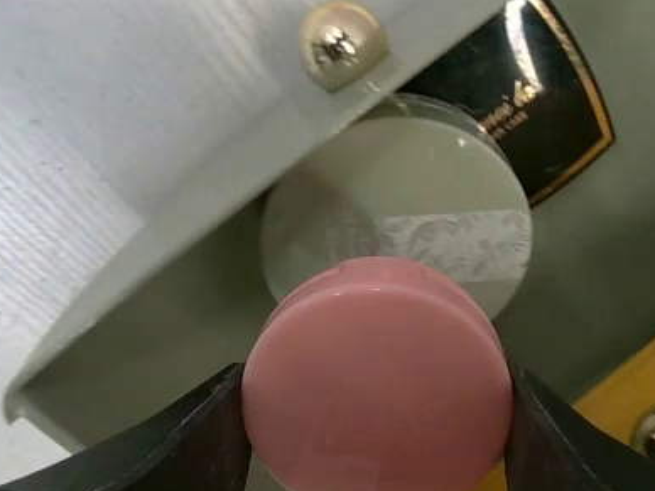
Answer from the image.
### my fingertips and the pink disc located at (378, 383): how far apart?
0.8 inches

